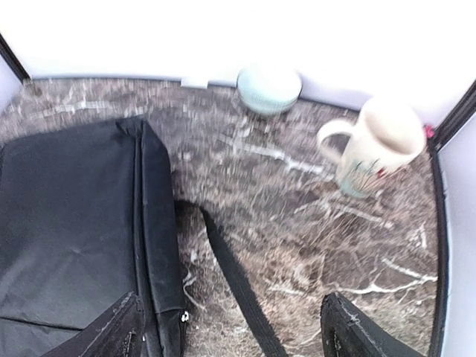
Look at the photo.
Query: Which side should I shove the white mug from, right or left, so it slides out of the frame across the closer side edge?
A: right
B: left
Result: B
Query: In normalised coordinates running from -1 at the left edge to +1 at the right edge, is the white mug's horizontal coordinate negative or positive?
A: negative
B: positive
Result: B
